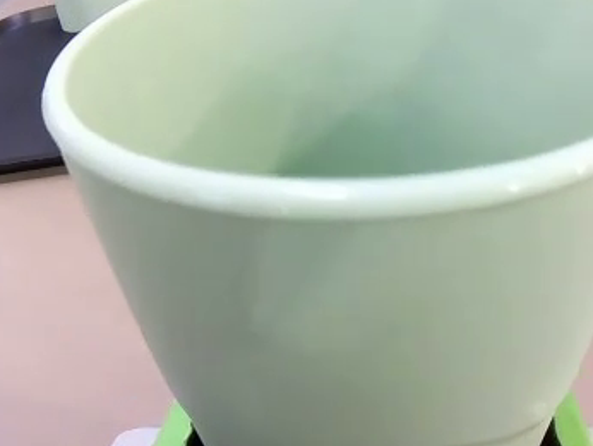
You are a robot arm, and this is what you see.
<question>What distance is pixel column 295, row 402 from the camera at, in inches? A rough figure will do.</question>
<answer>3 inches</answer>
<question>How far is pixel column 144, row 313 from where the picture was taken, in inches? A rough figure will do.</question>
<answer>3 inches</answer>
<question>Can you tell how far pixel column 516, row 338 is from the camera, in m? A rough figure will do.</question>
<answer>0.07 metres</answer>
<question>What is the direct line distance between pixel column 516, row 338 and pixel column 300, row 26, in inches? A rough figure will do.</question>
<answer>3 inches</answer>
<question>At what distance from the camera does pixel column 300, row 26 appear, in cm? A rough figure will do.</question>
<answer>11 centimetres</answer>
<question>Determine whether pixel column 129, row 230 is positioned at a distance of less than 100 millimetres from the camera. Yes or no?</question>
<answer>yes</answer>
